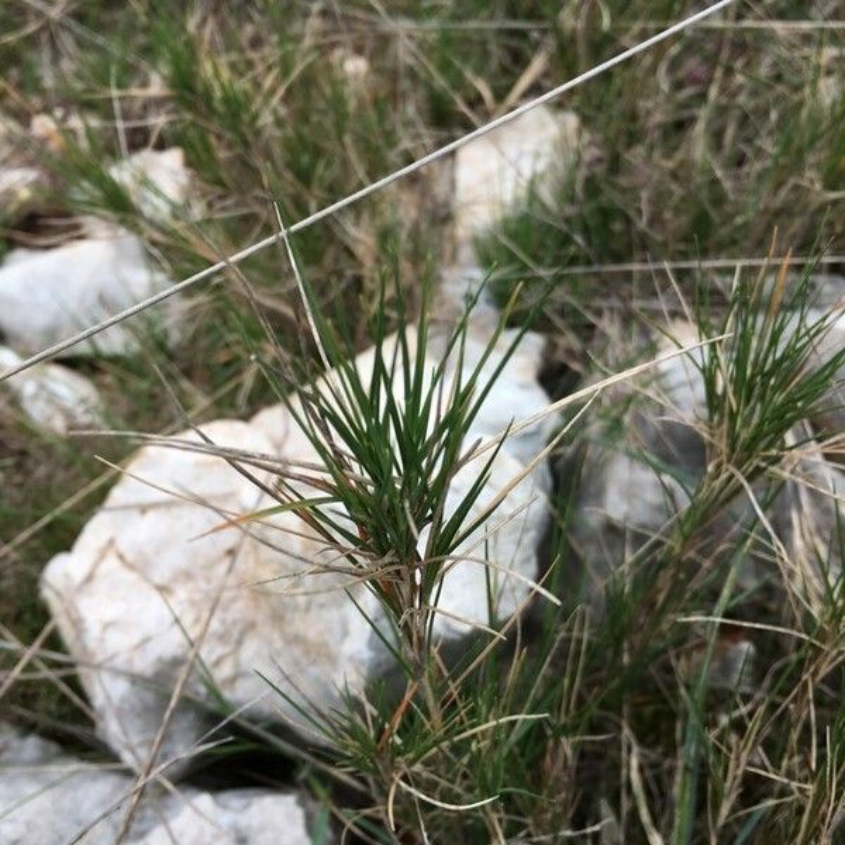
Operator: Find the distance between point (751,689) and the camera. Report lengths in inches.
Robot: 22.8 in
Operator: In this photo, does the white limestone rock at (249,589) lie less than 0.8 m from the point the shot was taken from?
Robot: yep
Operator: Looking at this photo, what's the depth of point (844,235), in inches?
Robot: 25.5 in
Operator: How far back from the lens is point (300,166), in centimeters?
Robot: 70.0 cm
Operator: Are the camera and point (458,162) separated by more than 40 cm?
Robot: yep
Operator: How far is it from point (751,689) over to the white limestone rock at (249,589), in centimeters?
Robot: 18.6 cm
